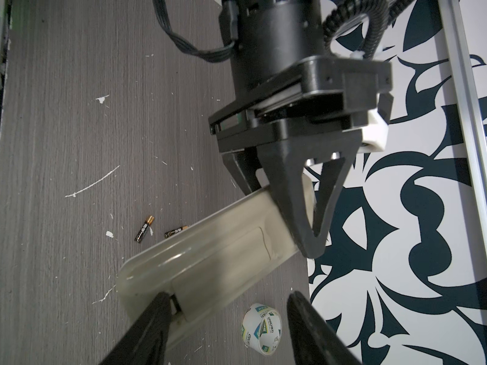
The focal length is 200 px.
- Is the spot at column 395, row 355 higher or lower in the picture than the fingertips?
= lower
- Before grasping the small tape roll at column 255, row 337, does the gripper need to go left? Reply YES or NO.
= NO
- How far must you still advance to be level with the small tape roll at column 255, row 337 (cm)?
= 18.2
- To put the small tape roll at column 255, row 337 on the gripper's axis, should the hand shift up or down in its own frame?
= down
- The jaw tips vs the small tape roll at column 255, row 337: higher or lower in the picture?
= higher
